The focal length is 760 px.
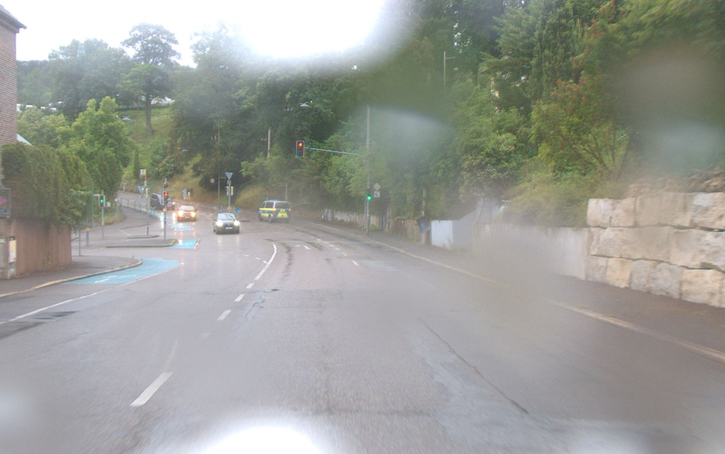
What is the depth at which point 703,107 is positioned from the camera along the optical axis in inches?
721

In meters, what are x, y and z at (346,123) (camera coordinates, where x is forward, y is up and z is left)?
(73.76, 9.54, 1.60)

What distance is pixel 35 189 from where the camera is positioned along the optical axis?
22373 mm

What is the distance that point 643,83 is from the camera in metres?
19.5

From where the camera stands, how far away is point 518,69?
42.7 meters

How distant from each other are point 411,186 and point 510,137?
15.7 meters

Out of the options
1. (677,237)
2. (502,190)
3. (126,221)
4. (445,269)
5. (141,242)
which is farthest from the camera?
(126,221)

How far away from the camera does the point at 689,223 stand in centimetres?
1534

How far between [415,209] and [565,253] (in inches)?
1070

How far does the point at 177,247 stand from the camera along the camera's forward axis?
146ft

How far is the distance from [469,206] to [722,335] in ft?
94.0

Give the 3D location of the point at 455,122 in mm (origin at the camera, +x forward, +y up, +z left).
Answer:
(35705, 4609, -4327)

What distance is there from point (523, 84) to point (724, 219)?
29.8 m

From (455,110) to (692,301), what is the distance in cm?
2353

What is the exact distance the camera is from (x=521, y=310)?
14198 millimetres

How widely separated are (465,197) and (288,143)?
44512mm

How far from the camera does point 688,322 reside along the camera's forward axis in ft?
39.4

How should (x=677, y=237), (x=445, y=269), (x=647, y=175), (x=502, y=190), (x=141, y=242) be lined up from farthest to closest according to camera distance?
(x=141, y=242)
(x=502, y=190)
(x=445, y=269)
(x=647, y=175)
(x=677, y=237)

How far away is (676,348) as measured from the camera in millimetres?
9987

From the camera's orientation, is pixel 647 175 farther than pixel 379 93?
No

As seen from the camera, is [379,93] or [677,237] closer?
[677,237]

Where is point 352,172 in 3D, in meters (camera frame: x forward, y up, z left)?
(64.59, 4.41, 0.88)

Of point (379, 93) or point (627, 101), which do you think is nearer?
point (627, 101)
